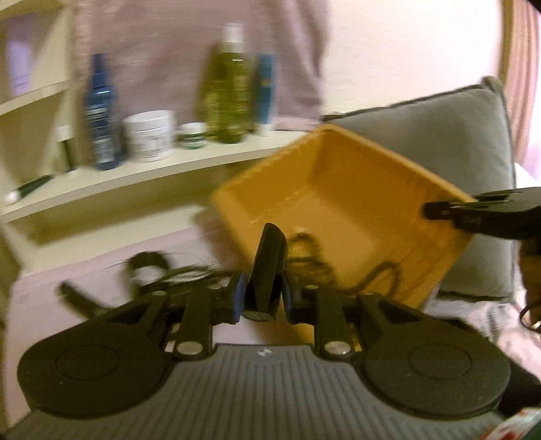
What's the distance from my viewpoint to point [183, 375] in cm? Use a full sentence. Point [183, 375] sits 5 centimetres from the camera.
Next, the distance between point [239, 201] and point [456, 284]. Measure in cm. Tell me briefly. Straight-line distance, point [239, 201] to point [456, 284]: 42 centimetres.
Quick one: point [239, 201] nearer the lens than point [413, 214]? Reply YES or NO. NO.
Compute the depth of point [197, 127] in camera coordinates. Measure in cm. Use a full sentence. In camera coordinates, point [197, 127] has a depth of 33 centimetres.
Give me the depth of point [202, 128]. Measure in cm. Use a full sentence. Measured from the camera, point [202, 128] is 33 centimetres away.
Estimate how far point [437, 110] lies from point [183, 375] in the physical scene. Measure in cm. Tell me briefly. Straight-line distance, point [183, 375] to point [437, 110]: 46 centimetres.
